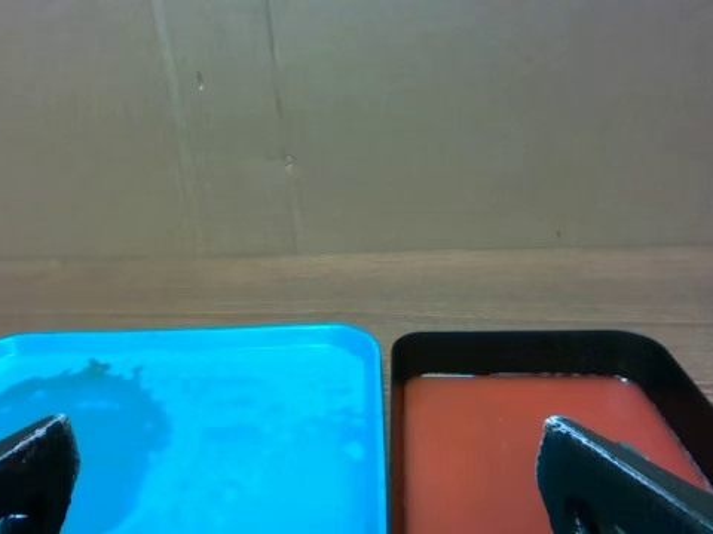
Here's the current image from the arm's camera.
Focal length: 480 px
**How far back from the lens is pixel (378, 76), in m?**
0.560

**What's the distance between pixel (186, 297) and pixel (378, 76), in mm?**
345

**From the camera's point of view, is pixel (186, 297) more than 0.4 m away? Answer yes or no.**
Yes

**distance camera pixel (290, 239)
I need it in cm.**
65.7

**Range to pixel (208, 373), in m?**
0.421

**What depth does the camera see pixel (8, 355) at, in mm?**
461

